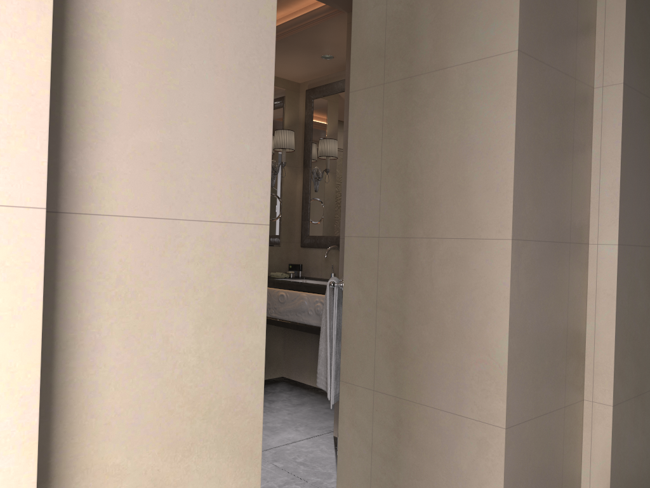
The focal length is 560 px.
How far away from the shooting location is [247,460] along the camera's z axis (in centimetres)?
118

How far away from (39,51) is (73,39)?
0.15 m

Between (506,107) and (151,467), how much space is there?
1551mm

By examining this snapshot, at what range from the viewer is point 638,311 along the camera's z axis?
2372 millimetres

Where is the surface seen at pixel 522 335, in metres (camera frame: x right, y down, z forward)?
(0.68, 0.31, 1.94)

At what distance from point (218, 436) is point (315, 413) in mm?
2712

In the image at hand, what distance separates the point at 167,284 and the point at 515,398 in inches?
53.5

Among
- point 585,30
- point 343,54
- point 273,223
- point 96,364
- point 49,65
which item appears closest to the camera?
point 49,65

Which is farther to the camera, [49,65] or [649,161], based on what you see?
[649,161]

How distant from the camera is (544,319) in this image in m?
2.05

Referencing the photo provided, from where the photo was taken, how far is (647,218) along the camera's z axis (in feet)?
7.92

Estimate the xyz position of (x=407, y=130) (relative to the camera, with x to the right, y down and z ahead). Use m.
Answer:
(0.33, -0.45, 2.23)

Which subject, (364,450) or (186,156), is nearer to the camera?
(186,156)

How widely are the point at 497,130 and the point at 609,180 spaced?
63 centimetres

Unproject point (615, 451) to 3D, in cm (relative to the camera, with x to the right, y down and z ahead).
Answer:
(115, 82, 223)

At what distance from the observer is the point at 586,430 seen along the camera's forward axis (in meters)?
2.28

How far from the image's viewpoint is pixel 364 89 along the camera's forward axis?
241cm

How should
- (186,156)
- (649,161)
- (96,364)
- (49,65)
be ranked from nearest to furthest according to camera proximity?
(49,65) → (96,364) → (186,156) → (649,161)

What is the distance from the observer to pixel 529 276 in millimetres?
1966

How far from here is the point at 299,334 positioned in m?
4.61

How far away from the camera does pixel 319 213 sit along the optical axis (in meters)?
4.55

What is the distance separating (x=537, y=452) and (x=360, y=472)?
74 centimetres
